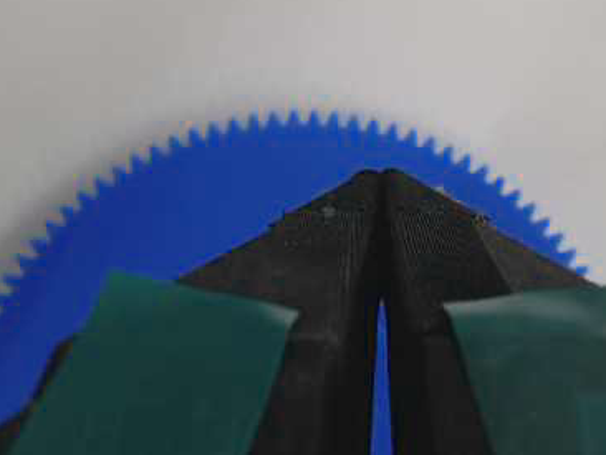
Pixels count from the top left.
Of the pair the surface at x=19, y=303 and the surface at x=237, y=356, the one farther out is the surface at x=19, y=303.
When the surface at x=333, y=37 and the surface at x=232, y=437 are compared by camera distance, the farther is the surface at x=333, y=37.
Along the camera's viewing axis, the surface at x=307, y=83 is 0.257 metres out.
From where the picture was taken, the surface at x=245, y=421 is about 0.073 metres away.
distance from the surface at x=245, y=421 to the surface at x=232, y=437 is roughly 0.002 metres
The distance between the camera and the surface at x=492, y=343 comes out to 0.083 metres.
